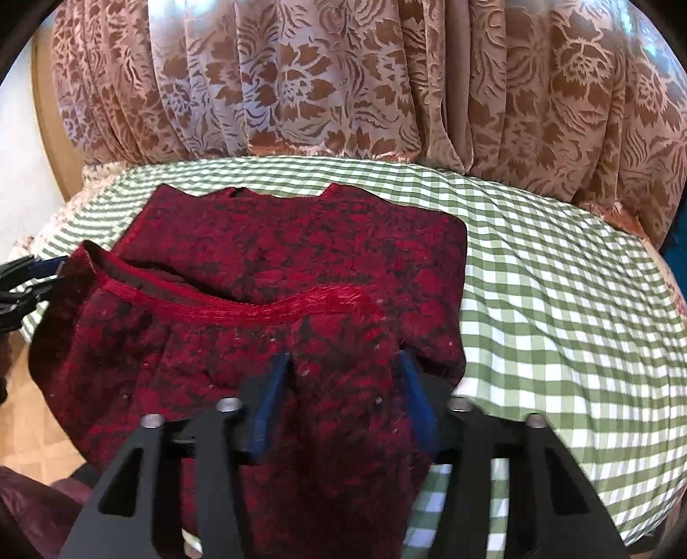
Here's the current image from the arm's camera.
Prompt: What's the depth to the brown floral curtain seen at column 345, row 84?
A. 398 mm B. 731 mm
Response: A

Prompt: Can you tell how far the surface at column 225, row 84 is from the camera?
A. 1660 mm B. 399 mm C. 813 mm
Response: B

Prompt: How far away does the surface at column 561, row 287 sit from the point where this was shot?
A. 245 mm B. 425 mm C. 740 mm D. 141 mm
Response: A

